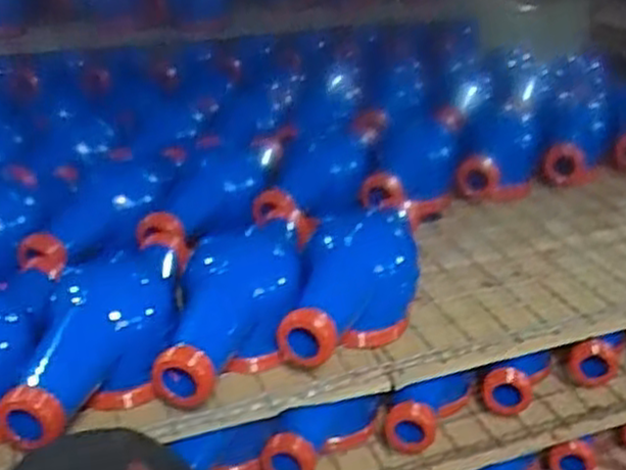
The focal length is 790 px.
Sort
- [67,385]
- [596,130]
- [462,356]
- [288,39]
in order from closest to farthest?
[67,385] < [462,356] < [596,130] < [288,39]

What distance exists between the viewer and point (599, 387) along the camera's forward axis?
2.375 feet

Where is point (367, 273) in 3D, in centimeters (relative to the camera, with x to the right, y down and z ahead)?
(4.1, 2.9, 59.1)

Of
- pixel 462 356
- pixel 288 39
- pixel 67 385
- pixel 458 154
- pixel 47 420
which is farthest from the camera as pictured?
pixel 288 39

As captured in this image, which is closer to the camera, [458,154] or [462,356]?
[462,356]

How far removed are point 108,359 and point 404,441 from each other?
23.8 centimetres

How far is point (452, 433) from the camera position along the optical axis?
679 millimetres

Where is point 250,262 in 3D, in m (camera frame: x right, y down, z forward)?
(-0.045, 0.020, 0.575)

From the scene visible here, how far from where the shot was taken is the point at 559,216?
31.99 inches

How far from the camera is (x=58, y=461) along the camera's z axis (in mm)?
417

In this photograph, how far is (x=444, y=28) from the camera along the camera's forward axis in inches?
52.52

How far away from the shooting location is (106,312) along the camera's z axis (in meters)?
0.54

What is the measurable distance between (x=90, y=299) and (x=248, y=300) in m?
0.11

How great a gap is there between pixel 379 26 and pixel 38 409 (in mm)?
940

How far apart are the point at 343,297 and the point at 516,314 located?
0.16 m

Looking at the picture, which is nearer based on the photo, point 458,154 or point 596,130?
point 458,154

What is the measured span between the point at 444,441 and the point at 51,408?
33.1cm

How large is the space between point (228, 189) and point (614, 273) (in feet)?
1.19

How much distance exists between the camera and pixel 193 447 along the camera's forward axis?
569 millimetres

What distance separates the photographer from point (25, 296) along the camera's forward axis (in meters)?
0.55

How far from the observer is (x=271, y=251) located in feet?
1.91

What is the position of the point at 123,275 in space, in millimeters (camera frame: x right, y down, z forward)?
(-130, 28, 543)

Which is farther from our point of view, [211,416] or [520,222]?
[520,222]
